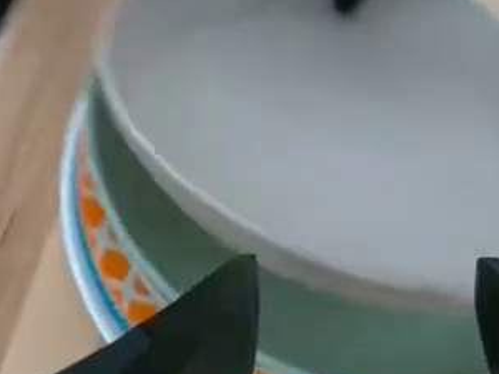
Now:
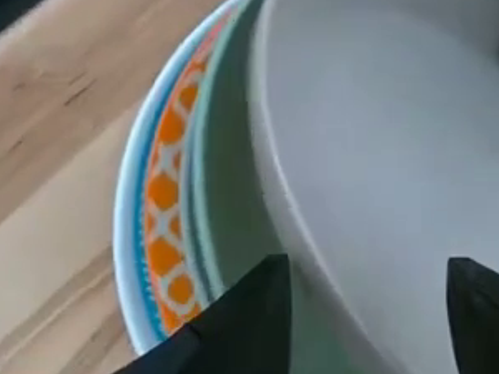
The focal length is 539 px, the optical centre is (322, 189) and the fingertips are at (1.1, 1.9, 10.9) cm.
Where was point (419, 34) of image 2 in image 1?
[254, 31]
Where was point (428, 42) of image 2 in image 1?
[265, 34]
